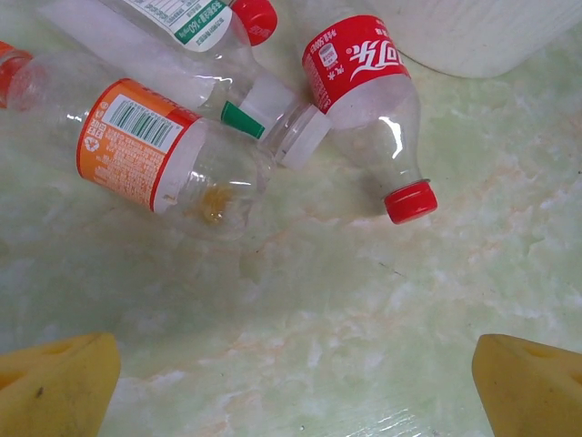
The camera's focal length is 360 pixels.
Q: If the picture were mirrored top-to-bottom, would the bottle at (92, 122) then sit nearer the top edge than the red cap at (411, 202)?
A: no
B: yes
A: A
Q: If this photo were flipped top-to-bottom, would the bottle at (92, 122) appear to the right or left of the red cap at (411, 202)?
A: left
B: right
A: A
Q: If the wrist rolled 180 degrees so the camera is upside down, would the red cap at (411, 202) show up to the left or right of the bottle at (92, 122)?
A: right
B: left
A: B
